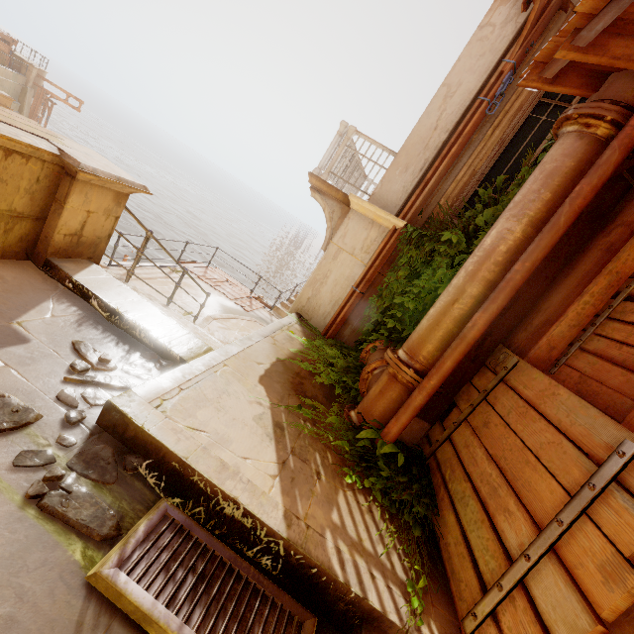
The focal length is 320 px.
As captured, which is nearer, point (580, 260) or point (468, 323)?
point (468, 323)

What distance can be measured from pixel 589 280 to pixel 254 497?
11.5ft

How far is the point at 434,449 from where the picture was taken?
3387mm

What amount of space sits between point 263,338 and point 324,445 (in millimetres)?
1793

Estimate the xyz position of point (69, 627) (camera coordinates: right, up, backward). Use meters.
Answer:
(-0.97, -1.22, -1.25)

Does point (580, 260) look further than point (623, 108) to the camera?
Yes

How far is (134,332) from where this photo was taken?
2.95 meters

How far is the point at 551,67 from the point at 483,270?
1.77 metres

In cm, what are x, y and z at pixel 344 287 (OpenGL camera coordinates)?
(51, 55, -594)

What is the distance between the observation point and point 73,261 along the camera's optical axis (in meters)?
3.40

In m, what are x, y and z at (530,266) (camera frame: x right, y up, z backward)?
(1.84, 0.43, -2.73)

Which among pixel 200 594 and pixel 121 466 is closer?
pixel 200 594

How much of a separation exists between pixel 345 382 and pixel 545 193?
122 inches

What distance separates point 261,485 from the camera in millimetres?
2121

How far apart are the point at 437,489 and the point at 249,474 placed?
1.89 meters

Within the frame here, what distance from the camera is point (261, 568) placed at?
1.86 m

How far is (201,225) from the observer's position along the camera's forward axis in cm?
5853

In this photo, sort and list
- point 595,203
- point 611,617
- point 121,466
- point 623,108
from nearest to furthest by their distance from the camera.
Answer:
point 611,617
point 121,466
point 623,108
point 595,203

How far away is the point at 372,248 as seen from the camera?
571 cm

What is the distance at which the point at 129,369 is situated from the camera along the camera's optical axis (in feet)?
8.64

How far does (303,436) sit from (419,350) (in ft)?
4.82

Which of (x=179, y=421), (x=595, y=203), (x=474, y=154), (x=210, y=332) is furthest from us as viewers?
(x=210, y=332)

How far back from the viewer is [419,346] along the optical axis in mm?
3328
